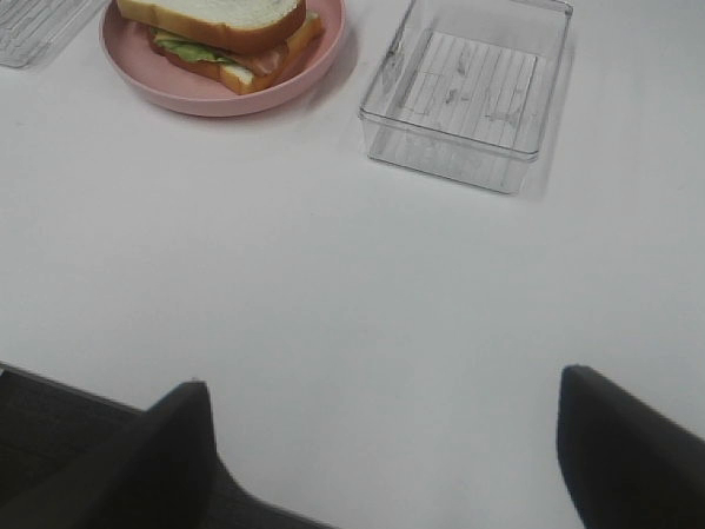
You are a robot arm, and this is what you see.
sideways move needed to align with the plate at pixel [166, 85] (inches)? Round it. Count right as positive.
-6
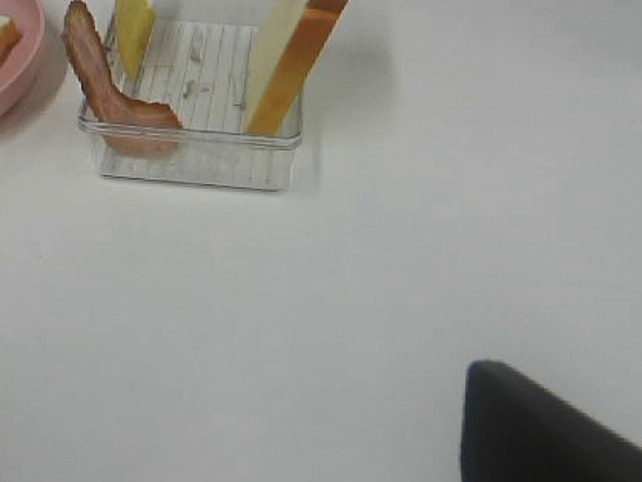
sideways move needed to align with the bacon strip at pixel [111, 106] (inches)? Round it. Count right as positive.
-2
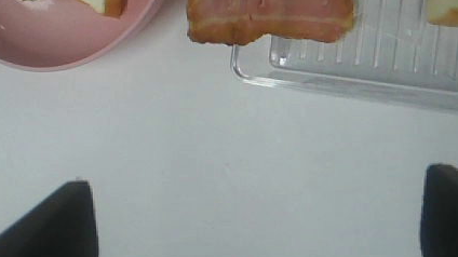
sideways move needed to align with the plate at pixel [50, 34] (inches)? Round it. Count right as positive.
-5
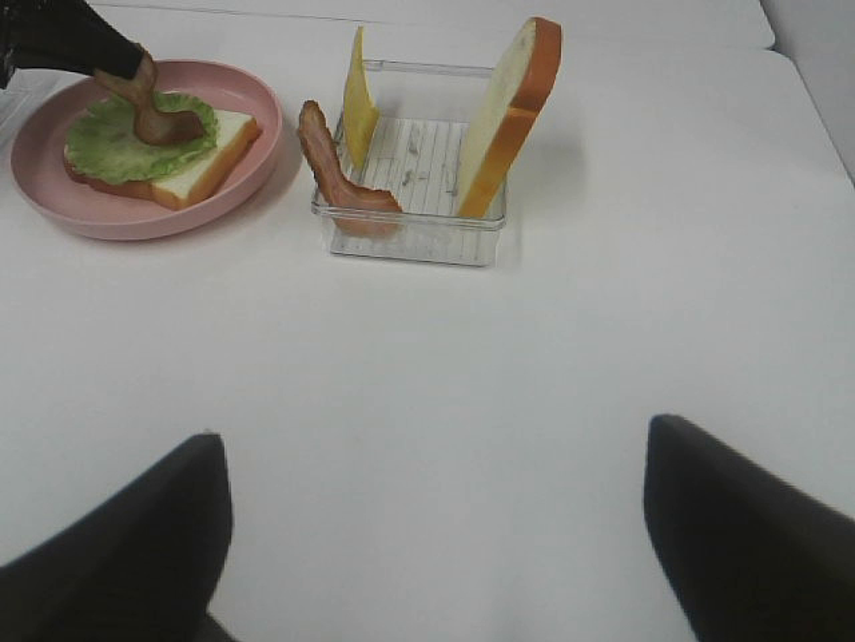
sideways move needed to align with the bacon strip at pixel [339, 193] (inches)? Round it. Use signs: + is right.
-2
